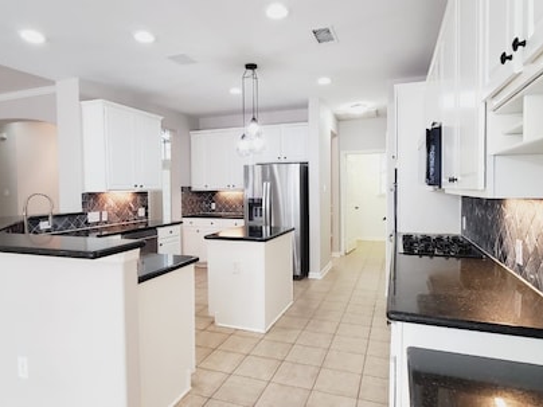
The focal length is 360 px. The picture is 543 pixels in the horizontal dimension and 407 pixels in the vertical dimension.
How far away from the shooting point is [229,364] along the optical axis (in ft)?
9.23

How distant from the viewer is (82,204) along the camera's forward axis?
443 centimetres

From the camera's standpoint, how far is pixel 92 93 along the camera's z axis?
4.42 metres

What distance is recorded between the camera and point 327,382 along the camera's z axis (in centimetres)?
256

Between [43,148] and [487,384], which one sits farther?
[43,148]

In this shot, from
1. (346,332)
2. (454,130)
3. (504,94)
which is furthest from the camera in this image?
(346,332)

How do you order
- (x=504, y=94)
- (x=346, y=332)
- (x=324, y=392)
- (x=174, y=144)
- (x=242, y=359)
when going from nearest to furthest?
(x=504, y=94)
(x=324, y=392)
(x=242, y=359)
(x=346, y=332)
(x=174, y=144)

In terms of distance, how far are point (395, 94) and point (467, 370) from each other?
2842 millimetres

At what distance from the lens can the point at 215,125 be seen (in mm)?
6571

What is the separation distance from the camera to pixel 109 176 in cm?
433

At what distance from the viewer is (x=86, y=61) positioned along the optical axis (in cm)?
367

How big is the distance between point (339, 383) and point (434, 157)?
1654mm

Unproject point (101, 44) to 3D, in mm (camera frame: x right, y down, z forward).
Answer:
(-1511, -1412, 3264)

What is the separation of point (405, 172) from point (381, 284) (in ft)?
7.28

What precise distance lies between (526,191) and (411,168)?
2.23 meters

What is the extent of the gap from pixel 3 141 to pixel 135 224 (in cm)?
495

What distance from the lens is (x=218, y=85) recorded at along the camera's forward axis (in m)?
4.57

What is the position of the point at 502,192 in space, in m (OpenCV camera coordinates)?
(0.76, -0.04, 1.19)

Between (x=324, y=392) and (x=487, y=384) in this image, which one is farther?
(x=324, y=392)

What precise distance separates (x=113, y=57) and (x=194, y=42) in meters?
0.92

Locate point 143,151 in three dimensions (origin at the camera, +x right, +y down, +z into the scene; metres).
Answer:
(-1.70, -0.69, 4.86)

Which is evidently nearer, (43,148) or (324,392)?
(324,392)

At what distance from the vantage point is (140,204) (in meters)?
5.42
